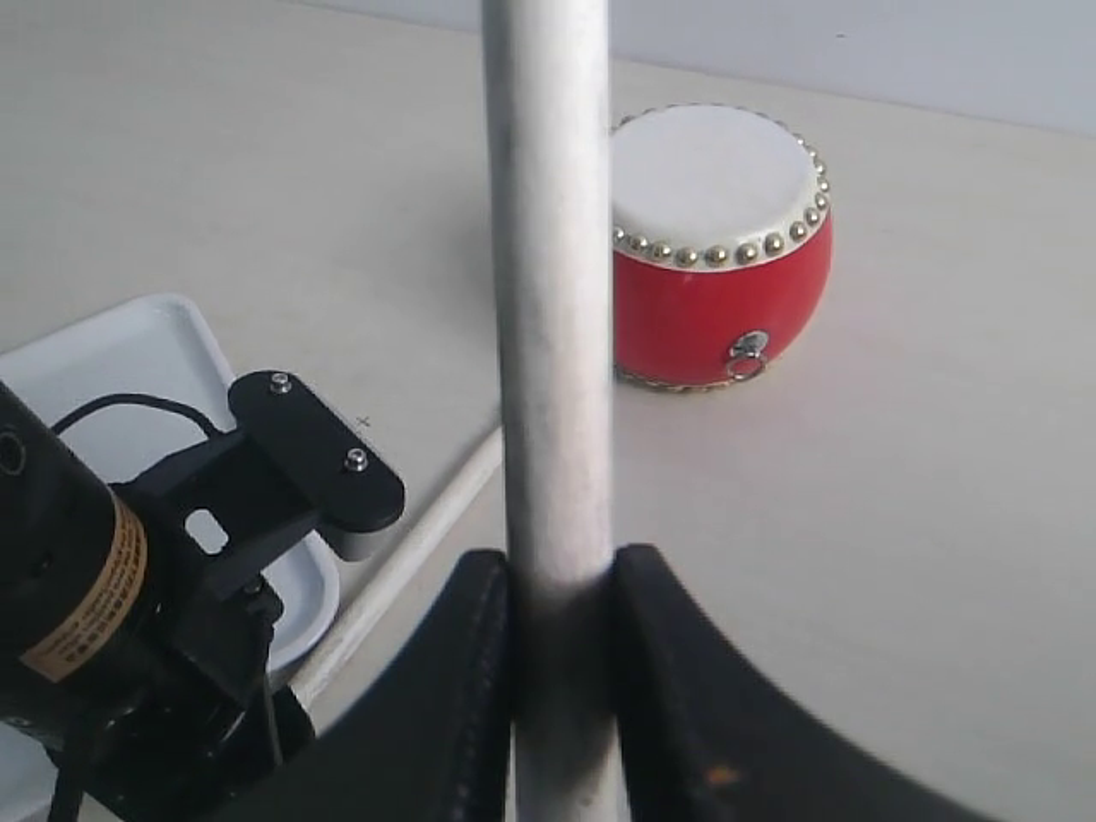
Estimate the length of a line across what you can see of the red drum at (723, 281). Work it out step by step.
Actual size ≈ 14.1 cm
Endpoints: (720, 106), (725, 382)
Size in pixels = sqrt((725 - 720)^2 + (382 - 106)^2) = 276 px
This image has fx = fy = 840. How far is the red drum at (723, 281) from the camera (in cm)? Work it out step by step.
Distance from the camera = focal length * actual size / size in pixels = 840 * 14.1 / 276 = 42.9 cm
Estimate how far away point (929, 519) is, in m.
0.397
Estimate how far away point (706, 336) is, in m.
0.401
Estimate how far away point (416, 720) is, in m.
0.076
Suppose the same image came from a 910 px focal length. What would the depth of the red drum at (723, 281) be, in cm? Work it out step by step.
Distance from the camera = focal length * actual size / size in pixels = 910 * 14.1 / 276 = 46.5 cm
